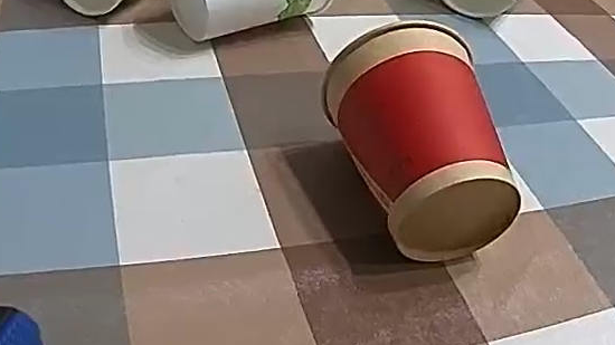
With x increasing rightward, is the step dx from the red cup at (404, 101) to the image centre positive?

no

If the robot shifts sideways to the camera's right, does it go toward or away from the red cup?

toward

